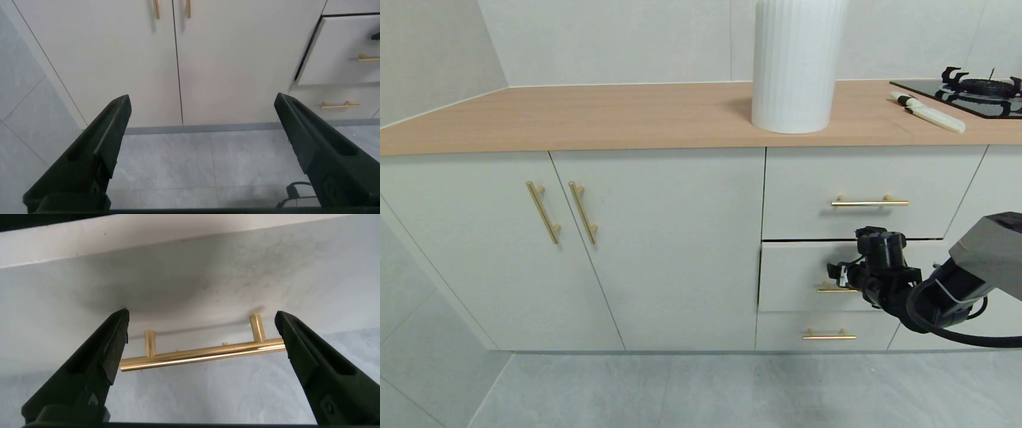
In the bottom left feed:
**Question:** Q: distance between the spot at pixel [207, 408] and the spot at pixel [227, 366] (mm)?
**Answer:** My estimate is 134 mm.

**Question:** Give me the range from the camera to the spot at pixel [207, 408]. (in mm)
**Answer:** Roughly 554 mm.

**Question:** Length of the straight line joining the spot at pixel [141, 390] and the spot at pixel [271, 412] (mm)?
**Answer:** 382 mm

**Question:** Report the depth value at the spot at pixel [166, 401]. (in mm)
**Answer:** Looks like 572 mm.

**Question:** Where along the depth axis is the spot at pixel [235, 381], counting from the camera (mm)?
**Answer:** The depth is 570 mm.

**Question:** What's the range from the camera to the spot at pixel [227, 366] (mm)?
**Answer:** About 586 mm from the camera.

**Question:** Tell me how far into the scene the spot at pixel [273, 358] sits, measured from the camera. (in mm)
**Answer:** The camera is 580 mm from the spot at pixel [273, 358].

